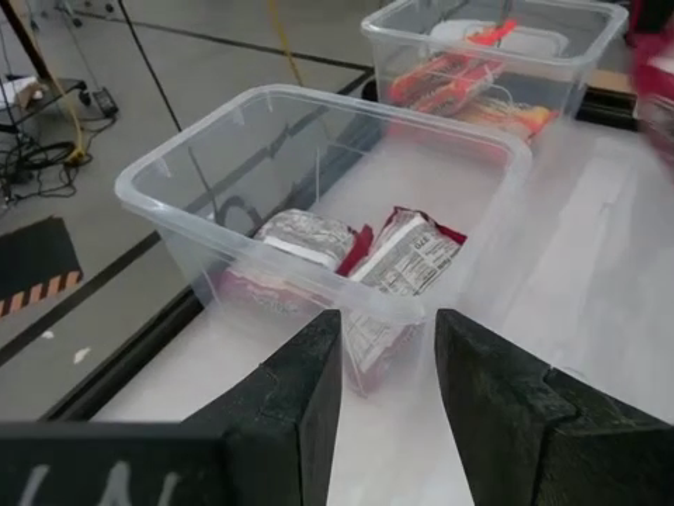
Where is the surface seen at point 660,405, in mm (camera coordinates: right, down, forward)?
(235, 110, 319)

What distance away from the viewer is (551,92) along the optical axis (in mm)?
457

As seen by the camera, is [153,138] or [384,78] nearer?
[384,78]

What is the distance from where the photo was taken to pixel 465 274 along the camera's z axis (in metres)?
0.230

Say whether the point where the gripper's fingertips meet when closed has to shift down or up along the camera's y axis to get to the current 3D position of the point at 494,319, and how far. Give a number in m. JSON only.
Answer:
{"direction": "down", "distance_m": 0.037}

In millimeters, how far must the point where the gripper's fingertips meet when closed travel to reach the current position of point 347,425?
246

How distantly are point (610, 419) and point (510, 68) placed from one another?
0.451 meters

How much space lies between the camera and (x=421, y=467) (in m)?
0.305

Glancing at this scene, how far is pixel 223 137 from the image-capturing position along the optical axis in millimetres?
392

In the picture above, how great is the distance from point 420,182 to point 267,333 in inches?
10.26

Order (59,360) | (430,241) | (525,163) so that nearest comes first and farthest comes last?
(525,163) → (430,241) → (59,360)

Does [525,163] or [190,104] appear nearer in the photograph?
[525,163]

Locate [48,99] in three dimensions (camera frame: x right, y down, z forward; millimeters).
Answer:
(-1570, -837, 2502)

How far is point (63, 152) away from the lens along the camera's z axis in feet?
7.483

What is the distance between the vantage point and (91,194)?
80.61 inches

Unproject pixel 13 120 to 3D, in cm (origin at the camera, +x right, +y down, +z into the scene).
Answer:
(-168.5, -69.1, 239.5)

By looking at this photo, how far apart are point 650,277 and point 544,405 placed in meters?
0.428

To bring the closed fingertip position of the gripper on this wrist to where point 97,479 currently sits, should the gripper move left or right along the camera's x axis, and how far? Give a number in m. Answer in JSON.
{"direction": "left", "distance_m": 0.032}

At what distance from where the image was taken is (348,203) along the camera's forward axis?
0.517 meters

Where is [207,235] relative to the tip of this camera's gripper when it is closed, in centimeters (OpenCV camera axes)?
(-9.0, -3.1, 16.3)

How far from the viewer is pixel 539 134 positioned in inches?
21.29

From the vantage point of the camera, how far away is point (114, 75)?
2977 mm

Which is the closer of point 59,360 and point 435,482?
point 435,482

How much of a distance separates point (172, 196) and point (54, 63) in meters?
3.563

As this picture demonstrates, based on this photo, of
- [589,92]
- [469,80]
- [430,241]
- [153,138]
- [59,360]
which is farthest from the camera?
[153,138]

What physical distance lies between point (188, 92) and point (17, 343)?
1.759 meters

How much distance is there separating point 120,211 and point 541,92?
1861mm
